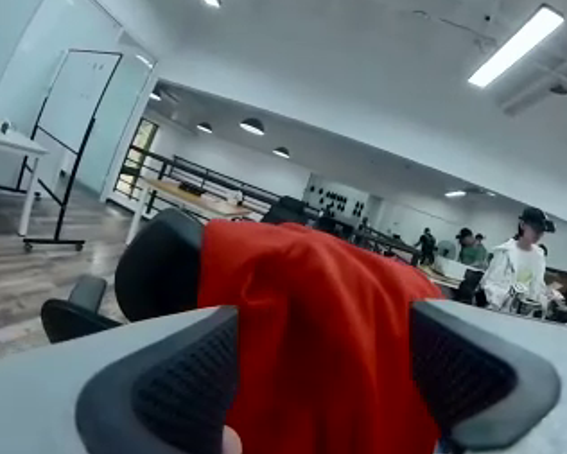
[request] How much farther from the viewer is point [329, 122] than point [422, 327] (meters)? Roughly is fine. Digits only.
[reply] 3.6
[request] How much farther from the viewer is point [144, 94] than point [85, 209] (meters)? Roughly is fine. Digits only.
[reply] 0.6
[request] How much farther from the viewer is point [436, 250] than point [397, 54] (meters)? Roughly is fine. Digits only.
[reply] 1.0
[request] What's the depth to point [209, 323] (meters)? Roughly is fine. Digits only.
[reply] 0.1
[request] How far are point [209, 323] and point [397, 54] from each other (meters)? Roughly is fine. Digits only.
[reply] 4.4
